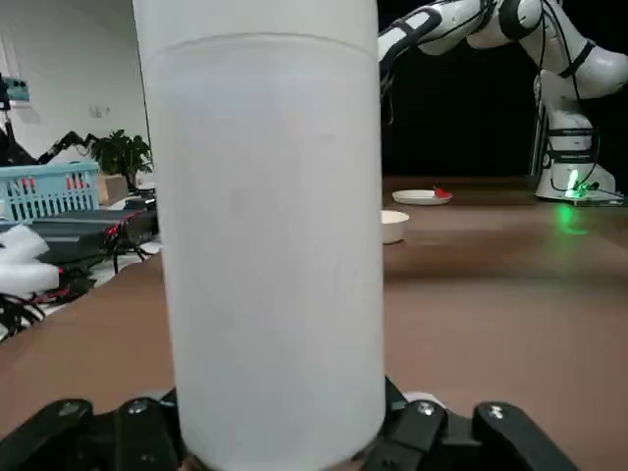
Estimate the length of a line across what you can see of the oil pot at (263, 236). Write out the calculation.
Real size ≈ 5.3 cm
Opposite edges: (162, 237), (379, 231)
Size in pixels = sqrt((379 - 162)^2 + (237 - 231)^2) = 217 px
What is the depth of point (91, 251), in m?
0.683
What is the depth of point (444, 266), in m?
0.624
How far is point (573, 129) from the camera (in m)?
1.057
